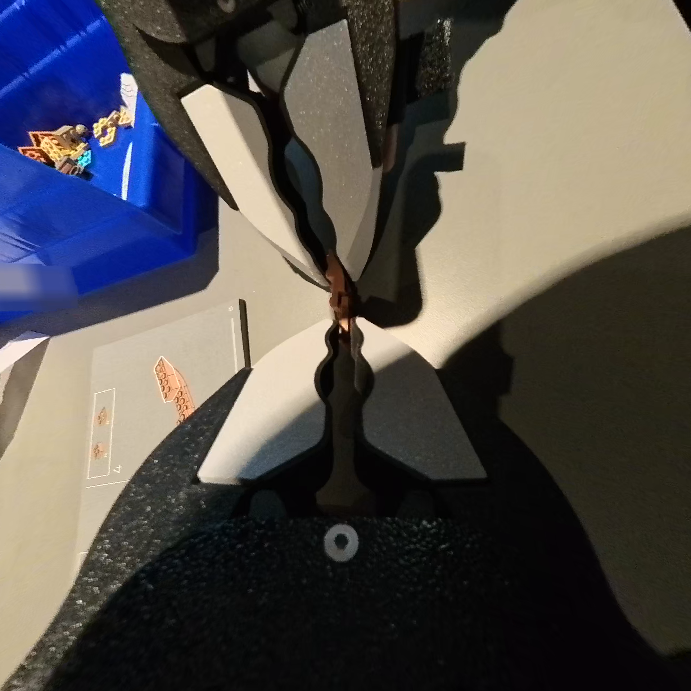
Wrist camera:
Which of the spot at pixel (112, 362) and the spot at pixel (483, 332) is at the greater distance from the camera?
the spot at pixel (112, 362)
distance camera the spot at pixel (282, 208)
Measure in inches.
5.0 inches
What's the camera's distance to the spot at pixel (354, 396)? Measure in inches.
5.7 inches
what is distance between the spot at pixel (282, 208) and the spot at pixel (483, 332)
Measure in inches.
4.2 inches
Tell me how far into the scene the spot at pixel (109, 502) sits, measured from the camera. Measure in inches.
6.9 inches
